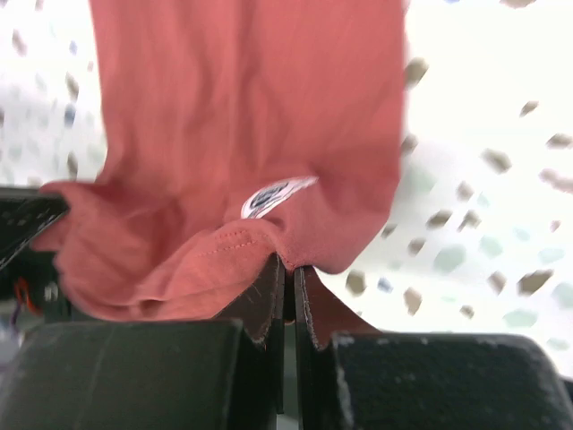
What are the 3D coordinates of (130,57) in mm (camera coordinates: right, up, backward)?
(-122, 121, -260)

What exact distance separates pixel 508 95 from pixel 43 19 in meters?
0.342

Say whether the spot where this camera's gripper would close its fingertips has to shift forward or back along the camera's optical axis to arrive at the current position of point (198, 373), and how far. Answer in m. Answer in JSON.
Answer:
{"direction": "back", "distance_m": 0.119}

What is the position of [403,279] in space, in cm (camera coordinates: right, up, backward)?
(7.5, -4.0, -24.2)

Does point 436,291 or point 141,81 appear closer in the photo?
point 436,291

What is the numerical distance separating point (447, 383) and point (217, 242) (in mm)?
141

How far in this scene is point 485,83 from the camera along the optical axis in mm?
190

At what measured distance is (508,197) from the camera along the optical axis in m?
0.203

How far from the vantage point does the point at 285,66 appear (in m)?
0.224

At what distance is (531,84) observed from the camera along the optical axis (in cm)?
18.3

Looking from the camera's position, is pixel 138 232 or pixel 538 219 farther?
pixel 138 232

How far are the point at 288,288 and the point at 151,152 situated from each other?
21.5 cm

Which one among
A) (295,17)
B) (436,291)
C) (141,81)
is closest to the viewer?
(295,17)

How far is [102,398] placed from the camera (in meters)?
0.030

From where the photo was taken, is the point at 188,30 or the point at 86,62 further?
the point at 86,62

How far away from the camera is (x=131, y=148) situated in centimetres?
27.9

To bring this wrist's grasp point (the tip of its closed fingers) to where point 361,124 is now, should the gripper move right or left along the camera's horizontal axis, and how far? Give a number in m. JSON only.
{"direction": "right", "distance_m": 0.043}

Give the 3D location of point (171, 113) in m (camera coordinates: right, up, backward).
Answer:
(-0.091, 0.079, -0.260)

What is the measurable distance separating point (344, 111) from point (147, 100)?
0.152m

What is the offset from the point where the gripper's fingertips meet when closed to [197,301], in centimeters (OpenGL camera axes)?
(-5.2, -2.7, -4.6)

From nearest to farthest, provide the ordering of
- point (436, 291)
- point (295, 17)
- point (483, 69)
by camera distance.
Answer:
point (483, 69) → point (295, 17) → point (436, 291)

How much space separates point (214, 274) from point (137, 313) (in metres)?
0.080

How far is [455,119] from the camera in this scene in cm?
20.0

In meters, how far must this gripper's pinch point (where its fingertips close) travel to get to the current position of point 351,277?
0.117

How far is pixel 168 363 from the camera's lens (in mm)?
31

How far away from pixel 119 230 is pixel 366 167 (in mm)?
165

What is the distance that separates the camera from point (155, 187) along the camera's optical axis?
0.277 m
